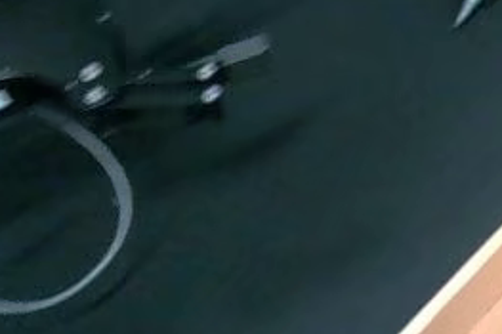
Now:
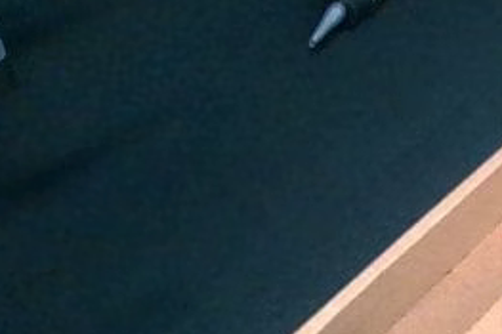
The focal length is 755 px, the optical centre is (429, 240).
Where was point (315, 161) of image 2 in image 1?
[474, 117]
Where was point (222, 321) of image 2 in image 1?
[418, 244]
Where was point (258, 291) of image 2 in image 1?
[442, 220]
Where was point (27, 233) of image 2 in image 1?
[260, 186]
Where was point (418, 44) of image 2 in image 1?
out of view
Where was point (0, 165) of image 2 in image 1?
[230, 136]
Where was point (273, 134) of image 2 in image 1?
[437, 98]
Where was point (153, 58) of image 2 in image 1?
[331, 44]
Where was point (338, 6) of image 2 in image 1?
out of view
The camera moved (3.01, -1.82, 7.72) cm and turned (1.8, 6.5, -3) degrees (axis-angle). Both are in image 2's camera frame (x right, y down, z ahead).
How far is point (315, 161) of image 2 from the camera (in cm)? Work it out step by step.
Same point in image 1: (474, 117)
Lens distortion: small
Corrected for the turn = (474, 117) rotated by (-1.8, -6.5, 3) degrees = (394, 142)
Shift in x = 394 - 315 = 79 px
Pixels from centre = 394 - 429 = -35 px
Depth = (focal length × move right - pixels from centre × move ahead) / shift = (755 × 3.01 - (-35) × 7.72) / 79 = (2272.55 - (-270.2)) / 79 = 2542.75 / 79 = 32.2 cm
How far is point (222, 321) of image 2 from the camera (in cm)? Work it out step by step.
Same point in image 1: (418, 244)
Lens distortion: small
Corrected for the turn = (418, 244) rotated by (-1.8, -6.5, 3) degrees = (331, 265)
Shift in x = 331 - 222 = 109 px
Pixels from centre = 331 - 429 = -98 px
Depth = (focal length × move right - pixels from centre × move ahead) / shift = (755 × 3.01 - (-98) × 7.72) / 109 = (2272.55 - (-756.56)) / 109 = 3029.11 / 109 = 27.8 cm
